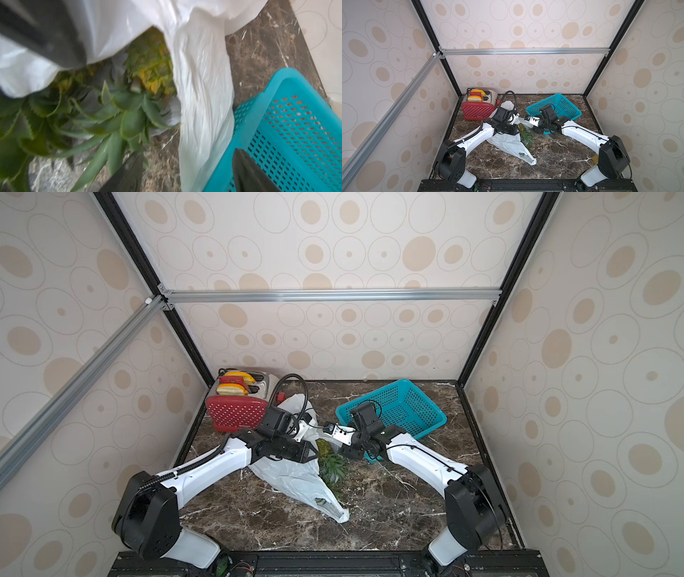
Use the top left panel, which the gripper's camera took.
How far to the left or right of where the gripper is pointing is the pineapple at pixel (x=151, y=66) in centimeters?
Answer: left by 4.0
hand lined up w/ the bag at pixel (x=201, y=83) to within 4 centimetres? True or false?
Answer: True
Is moving up or moving down in the wrist cam view what aims the gripper at the pineapple at pixel (x=151, y=66)?
Answer: up
Find the distance between the bag at pixel (x=201, y=83) and the camera. Use centimeters. Digits only.
Answer: 13.0
